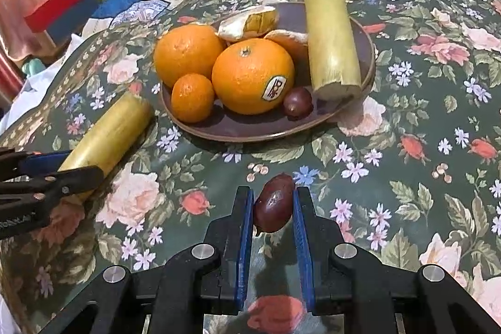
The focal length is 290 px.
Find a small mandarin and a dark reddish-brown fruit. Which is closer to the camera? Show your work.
Small mandarin: pixel (193, 98), depth: about 20.0 cm
Dark reddish-brown fruit: pixel (273, 203), depth: about 11.4 cm
Comparison: 11.4 < 20.0
Closer: dark reddish-brown fruit
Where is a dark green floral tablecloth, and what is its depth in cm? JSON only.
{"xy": [464, 107], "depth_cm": 19.2}
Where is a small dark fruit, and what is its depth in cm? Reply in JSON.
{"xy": [297, 103], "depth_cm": 19.7}
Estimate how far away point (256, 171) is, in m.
0.19
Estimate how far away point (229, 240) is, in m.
0.08
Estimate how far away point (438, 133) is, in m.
0.18
